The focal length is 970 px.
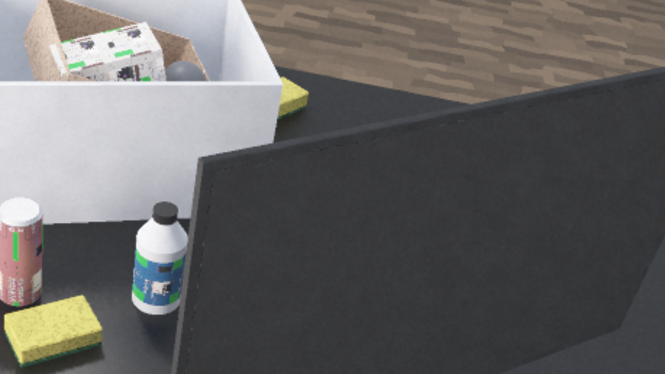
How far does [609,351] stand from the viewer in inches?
51.90

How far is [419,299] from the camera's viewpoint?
2.966 feet

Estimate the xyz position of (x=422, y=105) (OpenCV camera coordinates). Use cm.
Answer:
(16.1, -14.8, 177.1)

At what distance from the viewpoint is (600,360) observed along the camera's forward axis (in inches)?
51.22

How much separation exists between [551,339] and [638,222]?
16.3 centimetres

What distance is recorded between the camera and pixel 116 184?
130.9 centimetres

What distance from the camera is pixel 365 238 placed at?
0.805m

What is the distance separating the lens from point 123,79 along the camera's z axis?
1.285 meters

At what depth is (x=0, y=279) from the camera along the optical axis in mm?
1156

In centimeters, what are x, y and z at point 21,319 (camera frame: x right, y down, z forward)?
(-36.5, 15.6, 112.1)

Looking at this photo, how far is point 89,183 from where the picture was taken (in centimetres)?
129.4

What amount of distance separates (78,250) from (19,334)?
0.200 metres

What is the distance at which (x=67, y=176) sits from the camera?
1.277 m

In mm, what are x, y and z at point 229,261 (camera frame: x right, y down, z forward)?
(-77, 56, 728)
